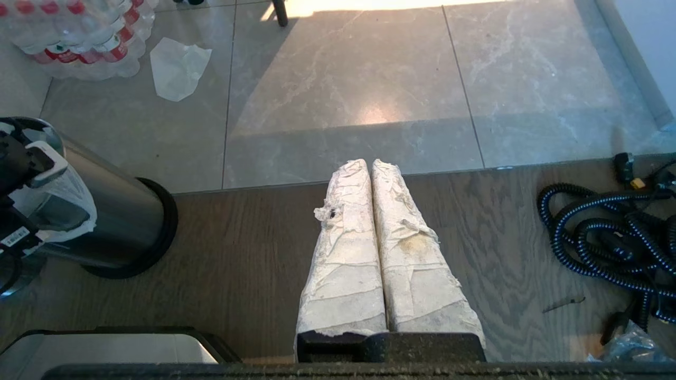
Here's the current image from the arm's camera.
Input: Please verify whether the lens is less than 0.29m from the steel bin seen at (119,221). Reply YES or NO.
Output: NO
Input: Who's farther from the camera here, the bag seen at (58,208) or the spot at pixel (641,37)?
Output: spot at pixel (641,37)
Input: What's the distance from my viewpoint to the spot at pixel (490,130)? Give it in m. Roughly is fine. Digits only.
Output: 0.84
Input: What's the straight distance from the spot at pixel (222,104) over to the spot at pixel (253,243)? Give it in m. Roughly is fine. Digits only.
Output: 0.40
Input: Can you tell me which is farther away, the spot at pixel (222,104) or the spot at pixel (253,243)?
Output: spot at pixel (222,104)
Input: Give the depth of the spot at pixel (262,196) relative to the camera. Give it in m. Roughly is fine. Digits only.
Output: 0.80
